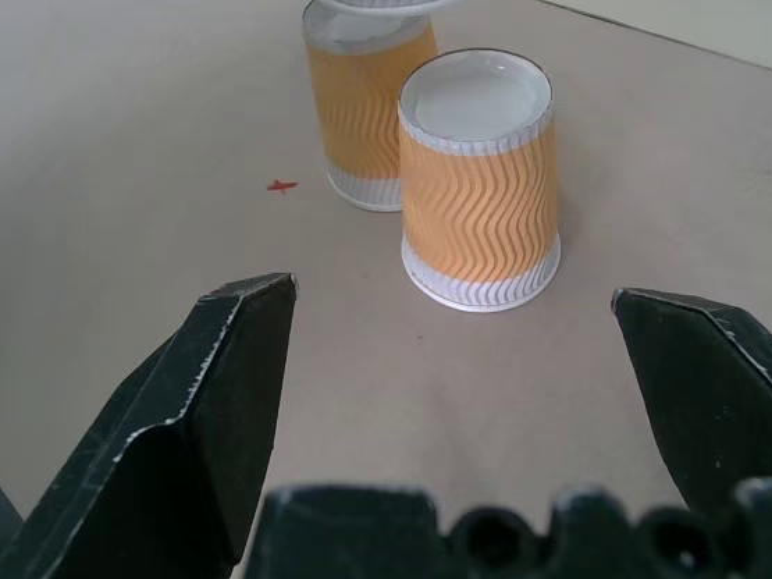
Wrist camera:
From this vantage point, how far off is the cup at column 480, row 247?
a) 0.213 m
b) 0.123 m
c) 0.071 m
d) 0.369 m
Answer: a
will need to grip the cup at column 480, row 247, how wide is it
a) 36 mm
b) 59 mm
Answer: b
